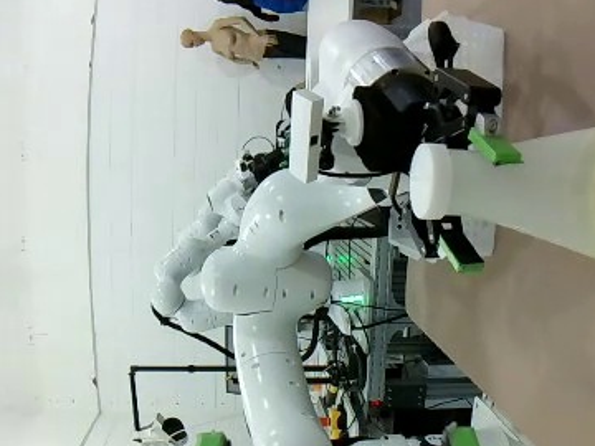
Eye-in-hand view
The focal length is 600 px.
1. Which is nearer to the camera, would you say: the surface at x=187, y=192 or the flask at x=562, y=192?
flask at x=562, y=192
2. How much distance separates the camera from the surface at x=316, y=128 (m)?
0.48
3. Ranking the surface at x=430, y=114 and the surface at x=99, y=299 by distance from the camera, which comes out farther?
surface at x=99, y=299
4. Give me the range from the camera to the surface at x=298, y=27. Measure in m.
5.01
